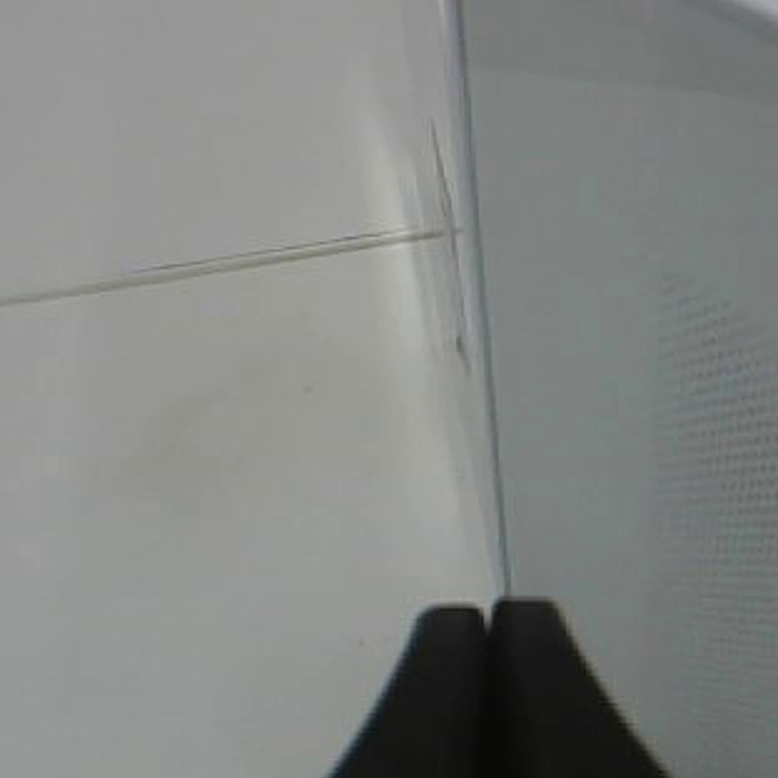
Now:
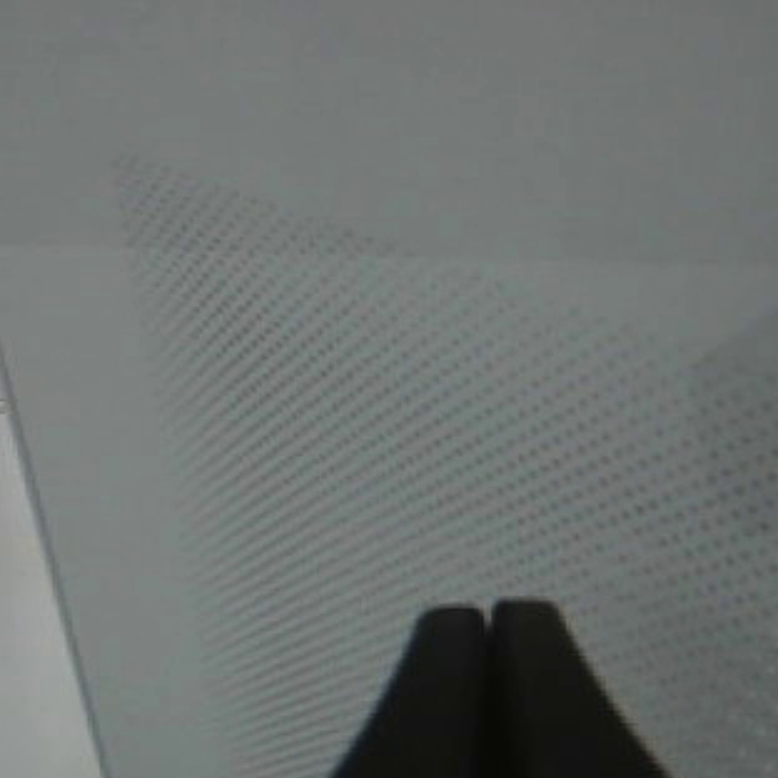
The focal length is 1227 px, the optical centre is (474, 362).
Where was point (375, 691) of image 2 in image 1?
out of view
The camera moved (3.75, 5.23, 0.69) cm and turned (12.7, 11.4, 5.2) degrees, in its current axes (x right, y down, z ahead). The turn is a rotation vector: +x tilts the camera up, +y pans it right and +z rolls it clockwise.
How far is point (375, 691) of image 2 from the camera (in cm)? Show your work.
In image 1: out of view, so can't triangulate
Estimated depth ≈ 19.2 cm
